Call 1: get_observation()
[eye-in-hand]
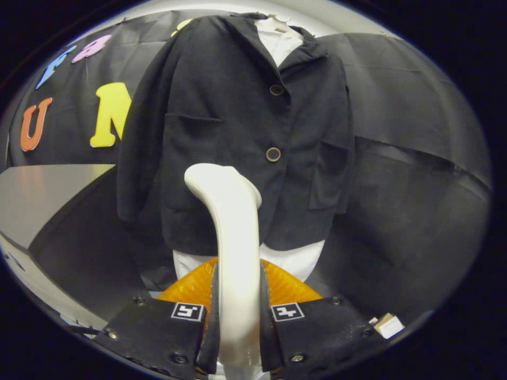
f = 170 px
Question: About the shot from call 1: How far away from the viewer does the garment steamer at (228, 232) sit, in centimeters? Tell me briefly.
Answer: Somewhere near 11.8 cm.

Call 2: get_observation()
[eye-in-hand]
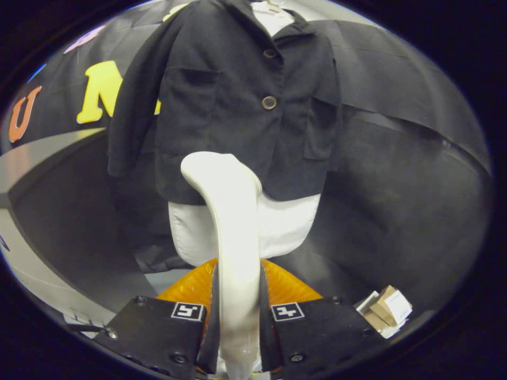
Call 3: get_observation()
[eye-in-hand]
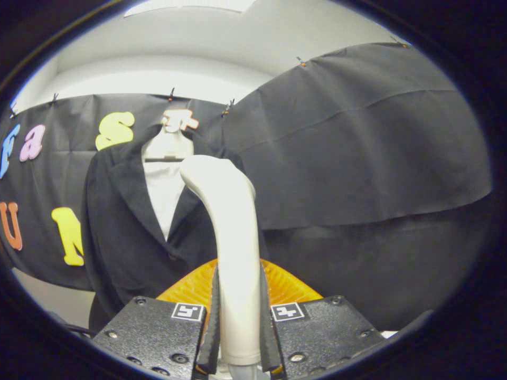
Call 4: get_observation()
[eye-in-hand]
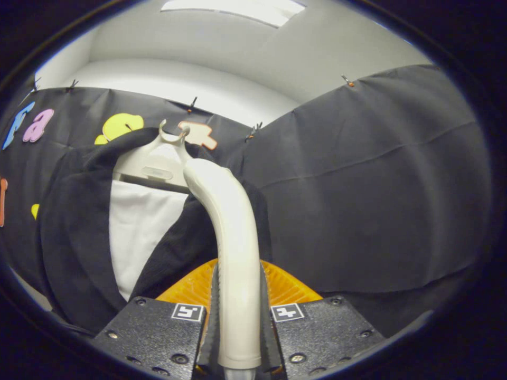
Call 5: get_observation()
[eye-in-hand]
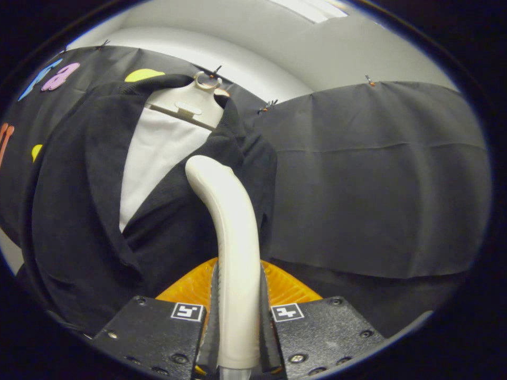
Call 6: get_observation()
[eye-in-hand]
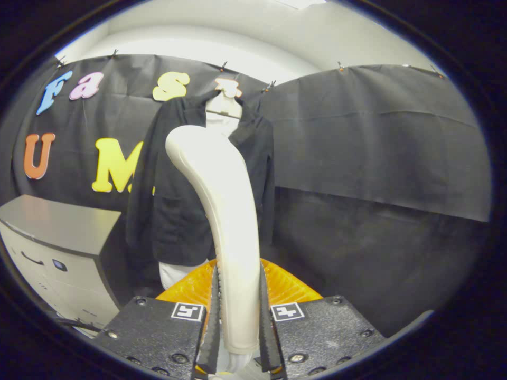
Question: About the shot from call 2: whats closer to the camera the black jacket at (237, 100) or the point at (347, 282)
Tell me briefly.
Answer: Should be the black jacket at (237, 100).

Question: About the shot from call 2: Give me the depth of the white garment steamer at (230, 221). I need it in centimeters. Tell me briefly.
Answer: 12.3 cm from the camera.

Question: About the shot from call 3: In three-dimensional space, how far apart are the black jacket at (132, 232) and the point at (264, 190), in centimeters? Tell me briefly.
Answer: 49.3 cm

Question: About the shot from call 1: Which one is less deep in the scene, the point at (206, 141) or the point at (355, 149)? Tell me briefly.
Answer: The point at (206, 141) is closer to the camera.

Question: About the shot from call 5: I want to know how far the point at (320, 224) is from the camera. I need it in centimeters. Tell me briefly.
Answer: Maybe 40.7 cm.

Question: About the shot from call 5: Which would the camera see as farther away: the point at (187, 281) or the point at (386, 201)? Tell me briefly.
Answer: The point at (386, 201), I'd say.

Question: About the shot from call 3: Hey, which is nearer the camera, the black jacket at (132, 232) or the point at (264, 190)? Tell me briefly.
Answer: Should be the black jacket at (132, 232).

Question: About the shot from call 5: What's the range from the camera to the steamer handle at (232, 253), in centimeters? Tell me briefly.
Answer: The steamer handle at (232, 253) sits about 10.7 cm away.

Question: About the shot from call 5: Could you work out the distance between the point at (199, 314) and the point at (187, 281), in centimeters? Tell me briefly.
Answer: ~4.1 cm

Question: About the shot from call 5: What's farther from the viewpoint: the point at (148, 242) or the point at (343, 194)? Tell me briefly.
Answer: Probably the point at (343, 194).

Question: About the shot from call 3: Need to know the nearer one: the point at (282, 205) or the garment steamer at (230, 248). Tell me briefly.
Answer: The nearer one is the garment steamer at (230, 248).

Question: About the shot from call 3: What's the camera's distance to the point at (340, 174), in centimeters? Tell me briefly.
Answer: About 45.3 cm from the camera.

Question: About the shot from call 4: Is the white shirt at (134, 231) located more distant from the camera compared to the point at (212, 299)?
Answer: Yes.

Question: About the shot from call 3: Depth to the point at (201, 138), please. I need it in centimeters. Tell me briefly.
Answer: It's roughly 40.6 cm from the lens.

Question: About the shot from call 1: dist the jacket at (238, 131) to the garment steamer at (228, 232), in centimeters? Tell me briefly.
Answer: About 17.2 cm apart.

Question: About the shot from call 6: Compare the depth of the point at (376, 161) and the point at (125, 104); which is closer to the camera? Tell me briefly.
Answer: The point at (376, 161) is closest.

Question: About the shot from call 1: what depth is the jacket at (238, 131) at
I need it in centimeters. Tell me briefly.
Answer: Its depth is about 23.1 cm.

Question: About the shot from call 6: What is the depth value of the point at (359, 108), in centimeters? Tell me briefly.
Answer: Close to 43.0 cm.

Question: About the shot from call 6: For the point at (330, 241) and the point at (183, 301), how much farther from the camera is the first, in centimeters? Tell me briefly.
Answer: The point at (330, 241) sits 44.6 cm further back.

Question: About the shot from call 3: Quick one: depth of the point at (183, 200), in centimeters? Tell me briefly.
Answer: Depth: 32.2 cm.

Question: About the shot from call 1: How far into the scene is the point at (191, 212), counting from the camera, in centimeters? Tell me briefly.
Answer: About 22.3 cm.

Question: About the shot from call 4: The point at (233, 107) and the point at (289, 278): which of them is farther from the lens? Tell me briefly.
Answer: My answer is the point at (233, 107).

